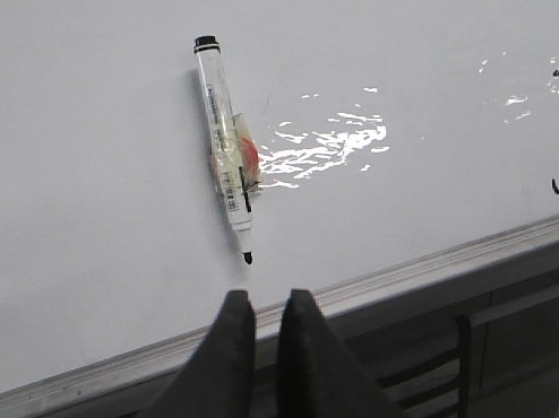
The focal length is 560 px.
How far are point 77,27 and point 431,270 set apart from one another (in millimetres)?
270

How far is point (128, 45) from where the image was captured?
13.12 inches

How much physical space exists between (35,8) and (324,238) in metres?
0.225

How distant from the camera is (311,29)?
35.4 cm

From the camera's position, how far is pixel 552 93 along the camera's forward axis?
0.385 metres

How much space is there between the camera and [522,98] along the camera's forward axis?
0.382m

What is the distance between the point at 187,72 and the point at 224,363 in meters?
0.282

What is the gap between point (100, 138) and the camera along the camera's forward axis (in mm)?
333

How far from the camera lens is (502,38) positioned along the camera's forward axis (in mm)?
377

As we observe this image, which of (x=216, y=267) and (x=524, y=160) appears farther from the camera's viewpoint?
(x=524, y=160)

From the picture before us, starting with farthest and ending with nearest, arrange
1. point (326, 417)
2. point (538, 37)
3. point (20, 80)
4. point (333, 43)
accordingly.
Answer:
point (538, 37), point (333, 43), point (20, 80), point (326, 417)

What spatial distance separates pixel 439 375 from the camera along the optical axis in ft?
1.619

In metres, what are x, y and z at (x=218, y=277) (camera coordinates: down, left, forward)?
(0.043, 0.038, 0.351)

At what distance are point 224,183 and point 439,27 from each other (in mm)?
180

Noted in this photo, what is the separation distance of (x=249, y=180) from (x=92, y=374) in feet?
0.486

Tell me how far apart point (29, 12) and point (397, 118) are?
0.237 m

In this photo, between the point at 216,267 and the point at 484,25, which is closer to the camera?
the point at 216,267

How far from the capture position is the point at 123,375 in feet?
1.122

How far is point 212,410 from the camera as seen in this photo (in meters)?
0.073

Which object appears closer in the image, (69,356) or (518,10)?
(69,356)

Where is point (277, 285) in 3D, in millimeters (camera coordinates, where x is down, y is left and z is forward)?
(48, 1, 359)

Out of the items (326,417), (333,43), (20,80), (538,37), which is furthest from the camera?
(538,37)

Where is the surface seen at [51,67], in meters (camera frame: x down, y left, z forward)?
(-0.084, 0.136, 0.326)
